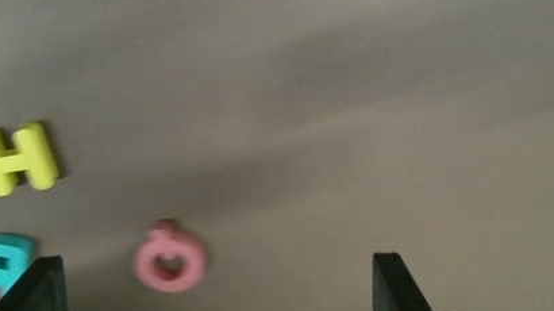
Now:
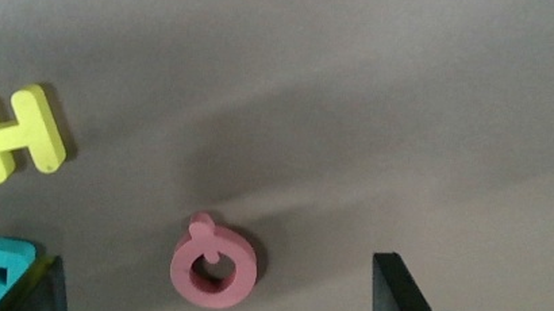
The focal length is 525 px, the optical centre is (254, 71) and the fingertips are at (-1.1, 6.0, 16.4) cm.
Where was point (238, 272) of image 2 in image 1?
[191, 265]
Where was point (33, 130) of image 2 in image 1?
[33, 158]
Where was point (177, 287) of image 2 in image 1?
[141, 278]
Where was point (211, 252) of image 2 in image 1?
[169, 251]
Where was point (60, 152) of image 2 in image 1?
[54, 174]
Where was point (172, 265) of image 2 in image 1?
[137, 262]
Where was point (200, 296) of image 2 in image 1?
[160, 284]
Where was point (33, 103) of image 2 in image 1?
[33, 138]
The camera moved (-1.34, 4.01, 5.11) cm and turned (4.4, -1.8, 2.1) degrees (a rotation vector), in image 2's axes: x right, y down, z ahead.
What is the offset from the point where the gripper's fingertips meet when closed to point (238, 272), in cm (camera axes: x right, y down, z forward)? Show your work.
Same point in image 1: (191, 265)
Lens distortion: small
Without the rotation = (191, 265) rotated by (-4.4, 1.8, -2.1) degrees = (214, 314)
Disparity in y = 314 − 272 = 42 px
Pixels from centre = 314 − 71 = 243 px
Depth = (focal length × move down − pixels from centre × move ahead) ÷ disparity = (525 × 4.01 − 243 × 5.11) ÷ 42 = (2105.25 − 1241.73) ÷ 42 = 863.52 ÷ 42 = 20.6 cm
Right of the camera = (x − centre x) × depth ÷ focal length = (238 − 254) × 20.6 ÷ 525 = -0.6 cm
Down from the camera = (y − centre y) × depth ÷ focal length = (272 − 71) × 20.6 ÷ 525 = 7.9 cm
From the fingertips = (right, down, depth) − fingertips = (-0.6, 7.9, 20.6) − (-1.1, 6.0, 16.4) = (0.5, 1.9, 4.2) cm
Would closing now pinch that exact spot? no
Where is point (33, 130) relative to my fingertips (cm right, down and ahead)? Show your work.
Same point in image 1: (33, 158)
Lens distortion: small
Without the rotation = (33, 158) rotated by (-4.4, 1.8, -2.1) degrees = (53, 206)
Disparity in y = 206 − 130 = 76 px
Pixels from centre = 206 − 71 = 135 px
Depth = (focal length × move down − pixels from centre × move ahead) ÷ disparity = (525 × 4.01 − 135 × 5.11) ÷ 76 = (2105.25 − 689.85) ÷ 76 = 1415.4 ÷ 76 = 18.6 cm
Right of the camera = (x − centre x) × depth ÷ focal length = (33 − 254) × 18.6 ÷ 525 = -7.8 cm
Down from the camera = (y − centre y) × depth ÷ focal length = (130 − 71) × 18.6 ÷ 525 = 2.1 cm
From the fingertips = (right, down, depth) − fingertips = (-7.8, 2.1, 18.6) − (-1.1, 6.0, 16.4) = (-6.7, -3.9, 2.2) cm
Would closing now pinch that exact spot? no
